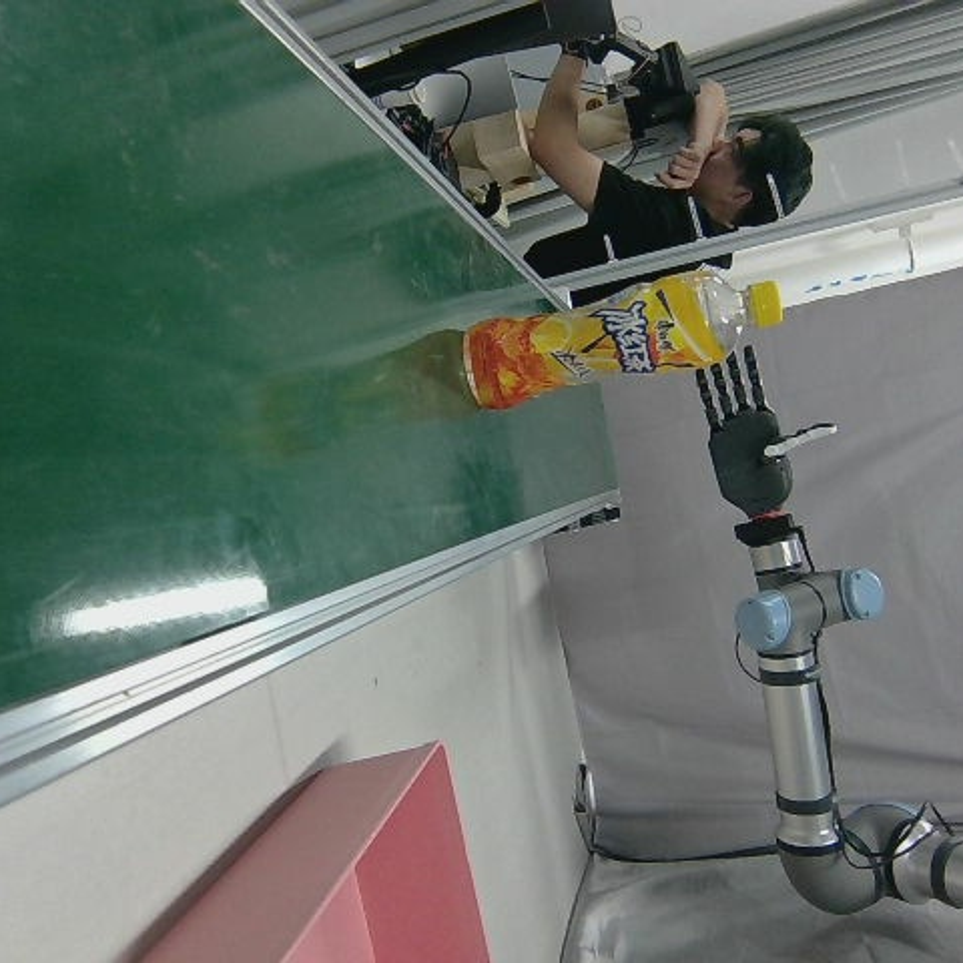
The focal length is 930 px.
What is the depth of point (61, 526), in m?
0.213
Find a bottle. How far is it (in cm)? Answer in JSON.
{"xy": [679, 322], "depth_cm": 63.2}
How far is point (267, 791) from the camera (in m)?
0.676
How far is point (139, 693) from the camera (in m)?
0.231
